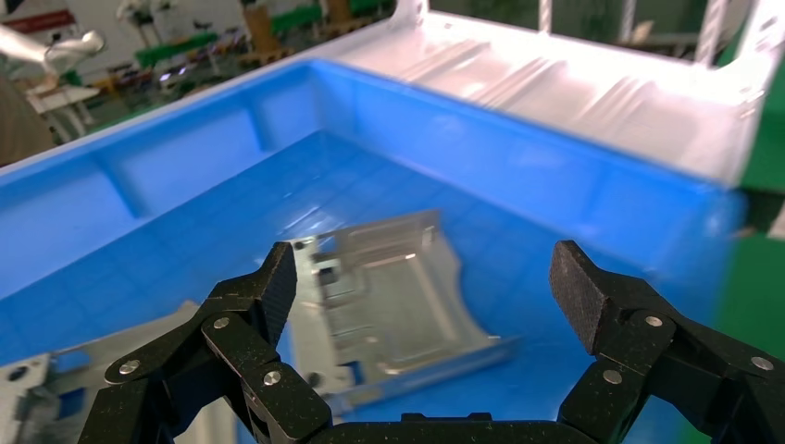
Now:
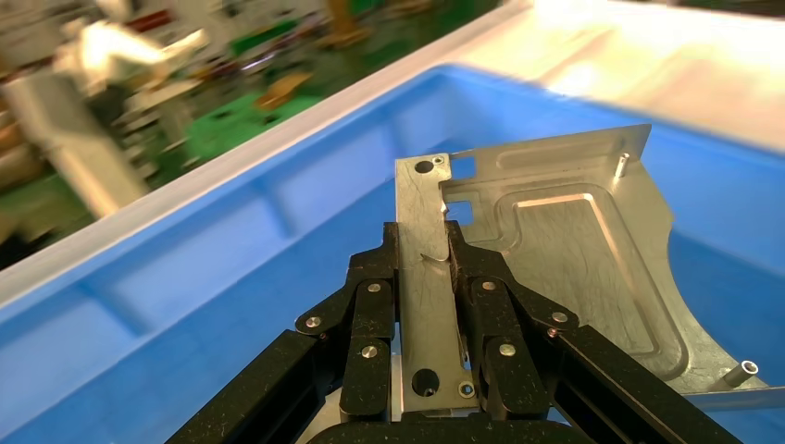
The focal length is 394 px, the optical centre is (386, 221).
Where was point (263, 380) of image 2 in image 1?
on the gripper
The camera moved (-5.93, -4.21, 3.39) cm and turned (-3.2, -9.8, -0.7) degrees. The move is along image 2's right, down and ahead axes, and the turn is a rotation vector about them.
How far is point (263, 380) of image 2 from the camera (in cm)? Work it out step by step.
Same point in image 1: it moves with the camera, so can't triangulate
Depth ≈ 8.7 cm
